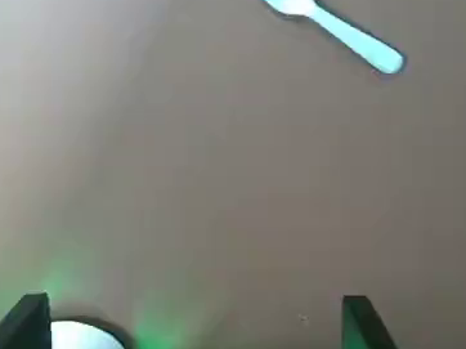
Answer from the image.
Exercise: find the lateral displacement from the fingertips to the spoon at (x=328, y=23). Measure in centimeters.
=> right 9.9 cm
What distance along the pointing axis separates the jaws from the spoon at (x=328, y=23), in centimeters?
=> 31.3 cm
In the hand cam, gripper up or down to aim squarely at the spoon at (x=328, y=23)?
=> up
